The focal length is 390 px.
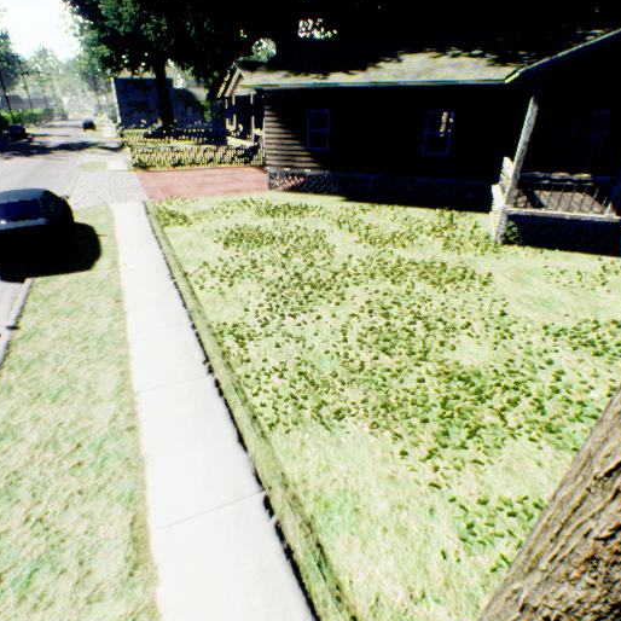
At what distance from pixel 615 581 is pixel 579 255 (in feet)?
39.0

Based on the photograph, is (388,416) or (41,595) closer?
(41,595)

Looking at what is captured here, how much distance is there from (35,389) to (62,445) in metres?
1.39

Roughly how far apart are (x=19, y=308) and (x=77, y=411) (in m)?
3.98

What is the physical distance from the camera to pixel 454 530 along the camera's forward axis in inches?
154

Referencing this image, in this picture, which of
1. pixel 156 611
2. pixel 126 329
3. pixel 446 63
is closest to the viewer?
pixel 156 611

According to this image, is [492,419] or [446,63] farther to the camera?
[446,63]

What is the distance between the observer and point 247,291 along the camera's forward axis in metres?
8.75

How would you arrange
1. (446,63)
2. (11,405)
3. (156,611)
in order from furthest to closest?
(446,63) > (11,405) > (156,611)

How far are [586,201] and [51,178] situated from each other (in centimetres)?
2597

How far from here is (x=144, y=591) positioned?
10.2 feet

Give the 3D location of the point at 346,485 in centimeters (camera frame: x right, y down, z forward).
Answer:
(39, 195, 430)

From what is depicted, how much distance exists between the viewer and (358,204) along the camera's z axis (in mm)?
17050

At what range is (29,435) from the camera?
4525 millimetres

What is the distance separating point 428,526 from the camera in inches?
155

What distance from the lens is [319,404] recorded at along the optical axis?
5.40 metres

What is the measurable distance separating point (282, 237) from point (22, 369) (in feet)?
27.6

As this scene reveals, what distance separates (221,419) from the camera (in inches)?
195

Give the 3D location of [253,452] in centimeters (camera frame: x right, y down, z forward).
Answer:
(-69, 169, 450)

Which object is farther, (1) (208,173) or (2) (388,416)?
(1) (208,173)

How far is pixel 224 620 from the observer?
2980mm

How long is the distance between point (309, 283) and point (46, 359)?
5530 mm

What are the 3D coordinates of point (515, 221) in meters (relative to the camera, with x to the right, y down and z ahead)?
(6.02, -2.61, 12.05)
